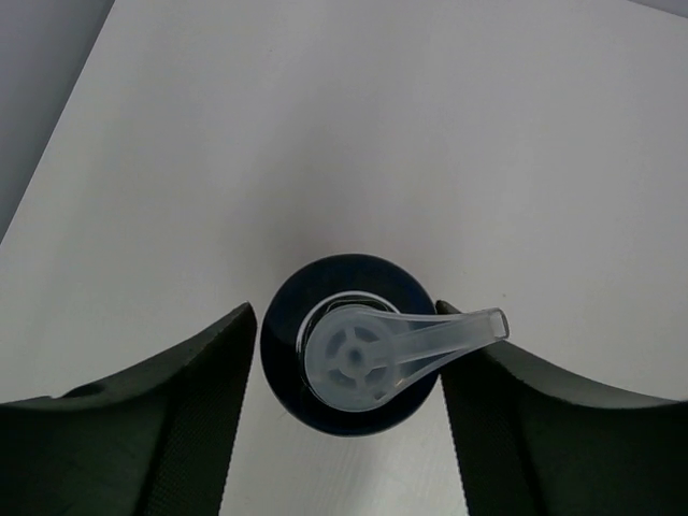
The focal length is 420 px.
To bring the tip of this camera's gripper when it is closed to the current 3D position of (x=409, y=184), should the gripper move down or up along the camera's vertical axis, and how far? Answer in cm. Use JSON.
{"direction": "up", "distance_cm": 6.7}

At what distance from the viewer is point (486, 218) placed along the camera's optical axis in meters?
0.269

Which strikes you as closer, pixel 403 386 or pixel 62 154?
pixel 403 386

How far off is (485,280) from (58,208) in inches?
10.95

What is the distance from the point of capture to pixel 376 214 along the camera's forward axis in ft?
0.883

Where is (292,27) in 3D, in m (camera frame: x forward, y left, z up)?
(0.286, 0.038, 0.160)

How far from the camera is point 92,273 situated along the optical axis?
26.5 centimetres

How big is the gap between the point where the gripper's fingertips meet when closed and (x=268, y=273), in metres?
0.125

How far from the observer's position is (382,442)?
0.252m

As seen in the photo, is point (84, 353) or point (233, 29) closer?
point (84, 353)

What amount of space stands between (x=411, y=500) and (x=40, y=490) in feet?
0.782

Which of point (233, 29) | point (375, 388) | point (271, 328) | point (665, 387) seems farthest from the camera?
point (233, 29)

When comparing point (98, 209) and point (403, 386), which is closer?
point (403, 386)

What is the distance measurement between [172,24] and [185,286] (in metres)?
0.181

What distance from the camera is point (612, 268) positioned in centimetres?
26.4

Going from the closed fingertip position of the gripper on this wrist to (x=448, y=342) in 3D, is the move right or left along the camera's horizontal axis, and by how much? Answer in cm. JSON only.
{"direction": "right", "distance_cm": 2.3}

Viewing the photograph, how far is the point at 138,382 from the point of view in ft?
0.260

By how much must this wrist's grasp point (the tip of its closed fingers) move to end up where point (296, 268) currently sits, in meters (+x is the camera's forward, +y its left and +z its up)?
(0.116, 0.031, 0.013)

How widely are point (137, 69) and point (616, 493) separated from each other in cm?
33.1

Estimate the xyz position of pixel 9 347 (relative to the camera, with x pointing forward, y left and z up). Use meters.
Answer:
(0.259, 0.211, -0.054)

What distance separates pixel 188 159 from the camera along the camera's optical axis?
27.4cm

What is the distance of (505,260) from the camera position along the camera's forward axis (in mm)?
265

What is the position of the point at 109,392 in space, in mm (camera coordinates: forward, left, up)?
(72, 42, -23)

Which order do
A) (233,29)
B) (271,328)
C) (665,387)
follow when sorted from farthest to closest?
(233,29) → (665,387) → (271,328)

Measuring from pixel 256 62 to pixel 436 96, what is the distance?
0.124 meters

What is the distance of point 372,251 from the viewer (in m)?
0.266

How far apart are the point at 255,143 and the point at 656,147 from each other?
0.264 meters
